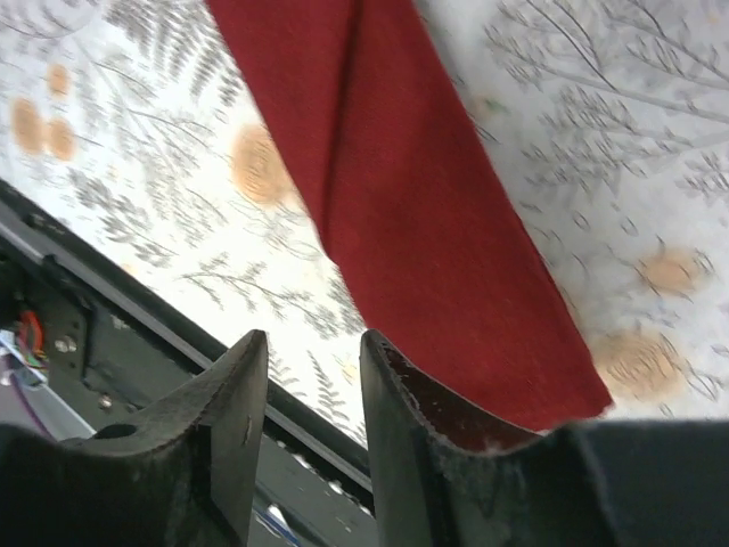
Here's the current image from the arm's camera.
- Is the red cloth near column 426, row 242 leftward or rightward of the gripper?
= right
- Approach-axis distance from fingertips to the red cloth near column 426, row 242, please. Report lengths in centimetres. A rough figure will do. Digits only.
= 6
